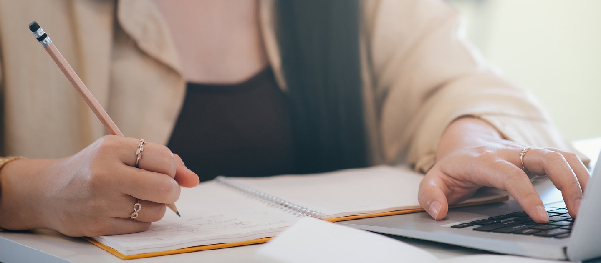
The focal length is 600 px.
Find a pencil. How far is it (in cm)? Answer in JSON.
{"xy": [78, 84], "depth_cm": 44.4}
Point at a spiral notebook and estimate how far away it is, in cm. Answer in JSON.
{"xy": [273, 208], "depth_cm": 51.4}
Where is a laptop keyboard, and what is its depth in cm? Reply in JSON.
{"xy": [525, 224], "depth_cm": 43.2}
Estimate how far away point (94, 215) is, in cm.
43.1
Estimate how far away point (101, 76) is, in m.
0.716
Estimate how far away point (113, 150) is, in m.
0.433
